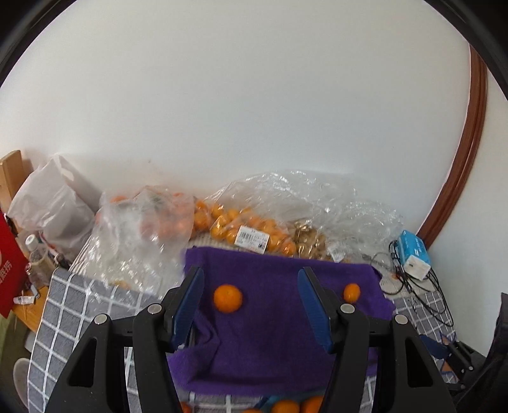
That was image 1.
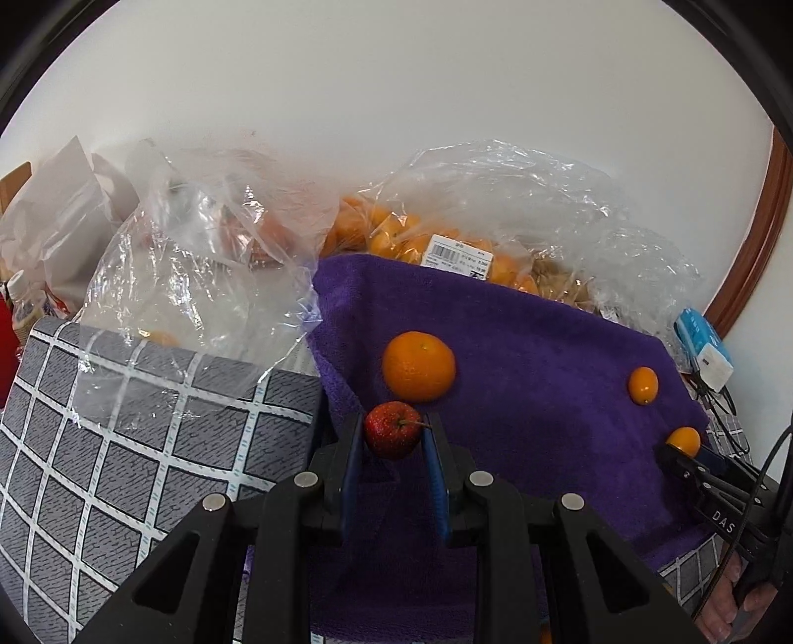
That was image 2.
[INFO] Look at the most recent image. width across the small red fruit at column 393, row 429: 0.8 inches
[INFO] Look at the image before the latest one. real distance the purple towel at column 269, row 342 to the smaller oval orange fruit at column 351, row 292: 6.6 inches
